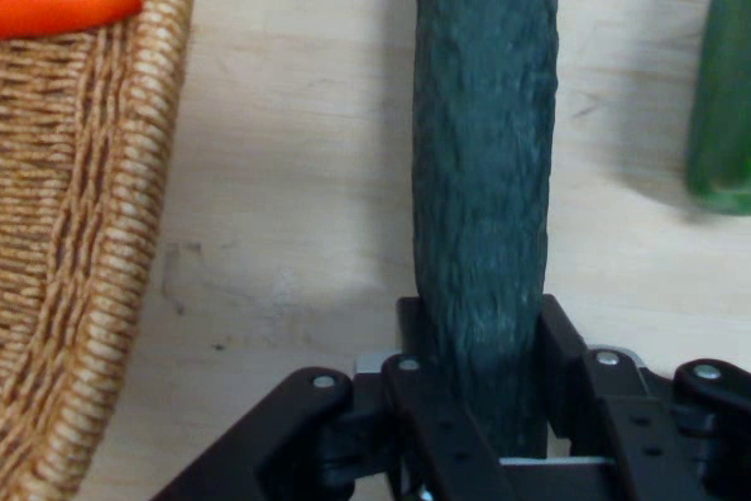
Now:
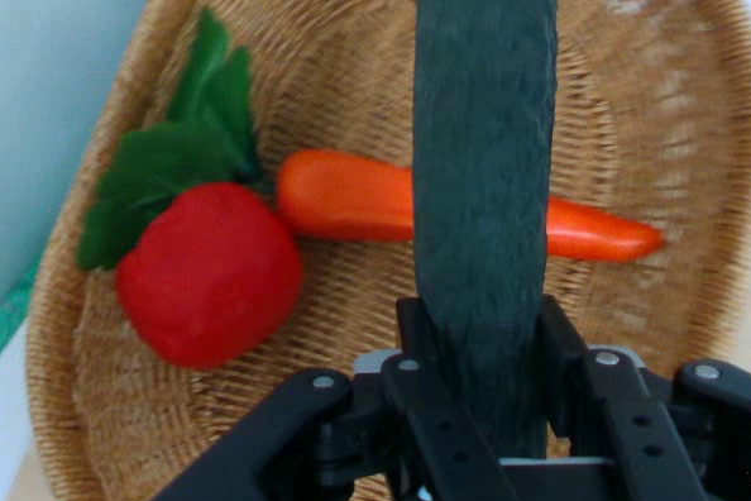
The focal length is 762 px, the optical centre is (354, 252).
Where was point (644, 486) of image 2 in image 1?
on the gripper
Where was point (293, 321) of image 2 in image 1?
out of view
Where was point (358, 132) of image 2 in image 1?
out of view
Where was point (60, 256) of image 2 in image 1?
out of view
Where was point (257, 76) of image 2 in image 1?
out of view
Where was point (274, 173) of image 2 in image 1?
out of view
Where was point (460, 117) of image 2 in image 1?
moved
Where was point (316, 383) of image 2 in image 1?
on the gripper
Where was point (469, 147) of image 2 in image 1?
moved
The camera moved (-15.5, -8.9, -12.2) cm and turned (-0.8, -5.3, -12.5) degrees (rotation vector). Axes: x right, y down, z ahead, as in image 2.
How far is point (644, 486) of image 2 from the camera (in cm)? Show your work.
In image 1: it moves with the camera, so can't triangulate
Depth ≈ 10.3 cm
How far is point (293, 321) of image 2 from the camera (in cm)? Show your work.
In image 1: out of view, so can't triangulate
Depth ≈ 35.9 cm
